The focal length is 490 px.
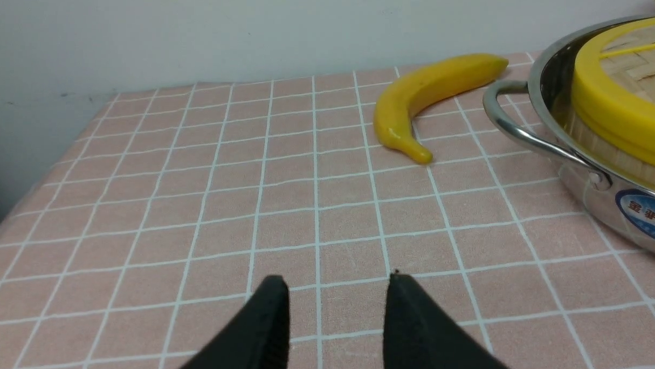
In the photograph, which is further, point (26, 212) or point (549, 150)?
point (26, 212)

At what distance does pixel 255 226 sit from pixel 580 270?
0.694 ft

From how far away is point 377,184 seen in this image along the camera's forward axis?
14.61 inches

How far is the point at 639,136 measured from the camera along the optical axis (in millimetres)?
253

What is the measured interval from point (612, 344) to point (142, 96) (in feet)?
1.616

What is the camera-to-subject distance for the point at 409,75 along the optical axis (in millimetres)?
438

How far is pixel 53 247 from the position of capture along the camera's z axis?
0.360m

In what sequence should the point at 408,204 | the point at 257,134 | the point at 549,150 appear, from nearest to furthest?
the point at 549,150
the point at 408,204
the point at 257,134

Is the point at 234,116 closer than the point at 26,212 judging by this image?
No

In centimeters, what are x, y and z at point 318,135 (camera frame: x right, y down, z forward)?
(-0.8, -4.4, 43.6)

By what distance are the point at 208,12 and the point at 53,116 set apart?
0.234 meters

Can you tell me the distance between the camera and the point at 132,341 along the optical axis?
0.931 feet

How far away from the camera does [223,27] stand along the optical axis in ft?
1.695

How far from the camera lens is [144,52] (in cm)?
53.2

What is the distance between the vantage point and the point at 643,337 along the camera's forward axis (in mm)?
247

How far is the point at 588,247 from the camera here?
29.9 cm

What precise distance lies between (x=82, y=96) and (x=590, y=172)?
52.6 cm

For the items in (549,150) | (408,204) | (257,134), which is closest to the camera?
(549,150)

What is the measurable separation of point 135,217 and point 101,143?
0.435 feet

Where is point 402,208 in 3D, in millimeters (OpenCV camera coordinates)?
(53, 17, 347)

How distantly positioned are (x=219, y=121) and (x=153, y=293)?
0.697 ft

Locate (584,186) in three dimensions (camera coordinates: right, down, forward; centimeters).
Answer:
(15.0, 0.1, 28.5)
